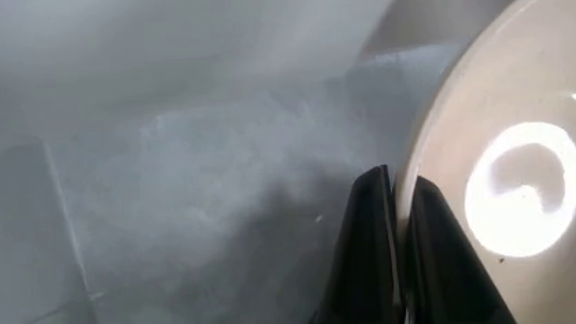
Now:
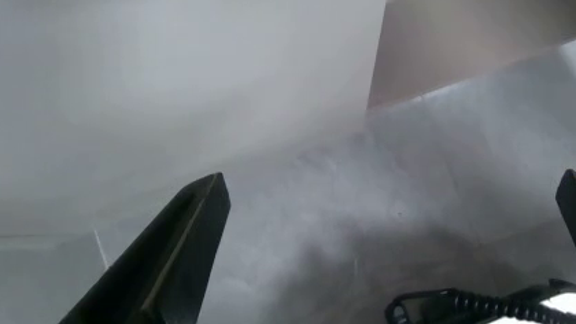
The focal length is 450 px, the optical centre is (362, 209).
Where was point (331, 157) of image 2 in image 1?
[304, 99]
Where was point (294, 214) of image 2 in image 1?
[261, 151]
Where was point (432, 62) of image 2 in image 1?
[417, 20]
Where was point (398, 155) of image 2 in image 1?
[368, 108]
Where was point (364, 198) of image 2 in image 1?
[331, 144]
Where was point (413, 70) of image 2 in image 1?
[398, 25]
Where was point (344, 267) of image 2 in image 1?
[306, 208]
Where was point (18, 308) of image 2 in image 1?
out of view
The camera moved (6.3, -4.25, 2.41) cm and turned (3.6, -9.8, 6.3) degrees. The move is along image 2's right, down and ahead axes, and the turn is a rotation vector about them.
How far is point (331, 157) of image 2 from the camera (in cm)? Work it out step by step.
Same point in image 1: (304, 99)
Lens distortion: small
With the camera's turn undone = (304, 99) rotated by (-3.6, 9.8, -6.3) degrees = (372, 132)
Shift in x = 372 - 331 = 41 px
Pixels from centre = 372 - 362 = 10 px
Depth = (focal length * move right - pixels from centre * move ahead) / shift = (450 * 6.3 - 10 * 2.41) / 41 = (2835 - 24.1) / 41 = 2810.9 / 41 = 68.6 cm
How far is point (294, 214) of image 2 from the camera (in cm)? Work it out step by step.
Same point in image 1: (261, 151)
Lens distortion: small
With the camera's turn undone = (261, 151) rotated by (-3.6, 9.8, -6.3) degrees = (336, 188)
Shift in x = 336 - 294 = 42 px
Pixels from centre = 336 - 362 = -26 px
Depth = (focal length * move right - pixels from centre * move ahead) / shift = (450 * 6.3 - (-26) * 2.41) / 42 = (2835 - (-62.66)) / 42 = 2897.66 / 42 = 69.0 cm
